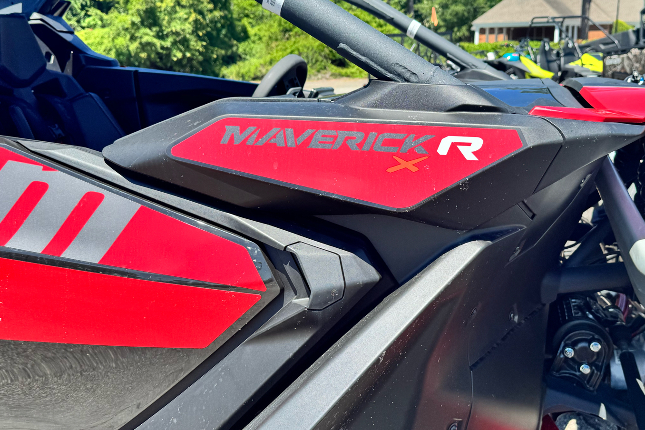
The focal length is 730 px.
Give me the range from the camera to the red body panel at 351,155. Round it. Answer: 113 centimeters
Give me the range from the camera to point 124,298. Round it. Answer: 113 centimeters
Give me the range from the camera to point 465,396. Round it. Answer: 123 centimeters
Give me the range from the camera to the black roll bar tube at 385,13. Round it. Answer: 220 centimeters
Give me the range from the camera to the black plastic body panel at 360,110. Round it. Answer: 117 centimeters
